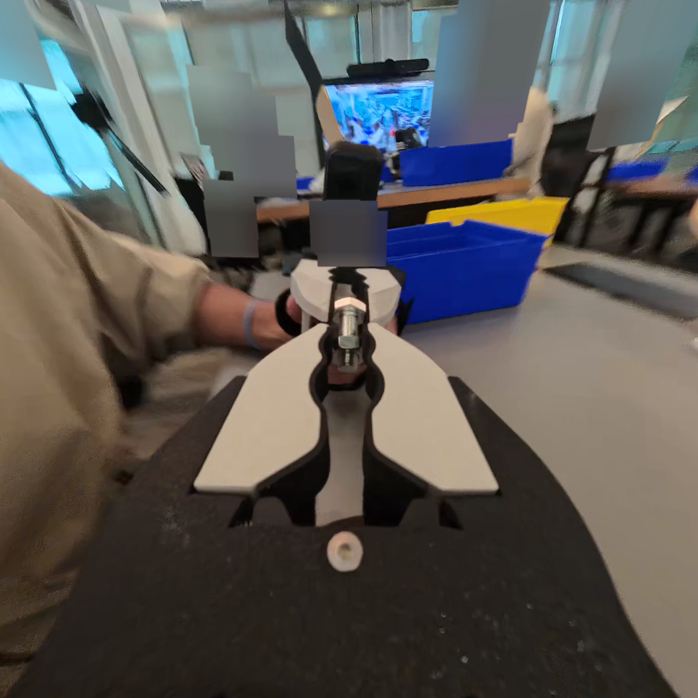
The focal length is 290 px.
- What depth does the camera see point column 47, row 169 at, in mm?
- Roughly 3414 millimetres.
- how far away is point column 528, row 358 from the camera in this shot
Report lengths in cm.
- Close to 33.7 centimetres.
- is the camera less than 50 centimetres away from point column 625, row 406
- Yes
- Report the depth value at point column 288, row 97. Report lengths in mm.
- 4017 millimetres.
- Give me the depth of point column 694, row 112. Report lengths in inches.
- 176.8 inches or so.
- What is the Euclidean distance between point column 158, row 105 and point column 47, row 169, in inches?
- 62.3 inches
